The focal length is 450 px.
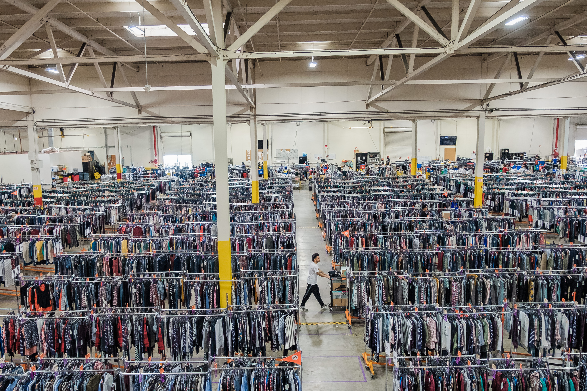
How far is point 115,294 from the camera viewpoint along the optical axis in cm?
928

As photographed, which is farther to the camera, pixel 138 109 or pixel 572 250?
pixel 138 109

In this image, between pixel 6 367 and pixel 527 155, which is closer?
pixel 6 367

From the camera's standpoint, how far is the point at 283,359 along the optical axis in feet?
20.4

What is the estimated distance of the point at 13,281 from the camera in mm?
11609

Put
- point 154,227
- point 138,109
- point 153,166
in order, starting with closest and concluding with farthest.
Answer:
point 154,227, point 138,109, point 153,166

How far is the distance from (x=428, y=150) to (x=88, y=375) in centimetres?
4275

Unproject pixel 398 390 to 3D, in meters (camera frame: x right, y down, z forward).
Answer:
(1.45, 2.71, 6.23)

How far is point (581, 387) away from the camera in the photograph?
640 cm

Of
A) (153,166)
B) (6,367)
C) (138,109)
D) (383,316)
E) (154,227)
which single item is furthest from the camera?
(153,166)

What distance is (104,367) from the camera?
20.1ft

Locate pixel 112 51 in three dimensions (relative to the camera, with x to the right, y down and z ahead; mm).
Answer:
(-8308, -6599, 20701)

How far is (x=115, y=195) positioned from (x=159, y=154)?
21.0m

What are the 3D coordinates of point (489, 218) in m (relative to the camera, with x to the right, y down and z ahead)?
(6.54, 0.80, 15.47)

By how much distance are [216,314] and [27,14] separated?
494 inches

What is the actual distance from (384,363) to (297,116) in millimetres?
17833

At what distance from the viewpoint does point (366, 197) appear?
20956mm

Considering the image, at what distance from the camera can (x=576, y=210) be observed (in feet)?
59.9

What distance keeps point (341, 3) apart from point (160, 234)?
8740mm

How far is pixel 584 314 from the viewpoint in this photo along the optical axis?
800 centimetres

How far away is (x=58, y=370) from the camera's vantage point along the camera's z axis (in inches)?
235

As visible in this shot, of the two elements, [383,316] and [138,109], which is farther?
[138,109]

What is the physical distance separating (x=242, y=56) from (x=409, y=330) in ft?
21.9
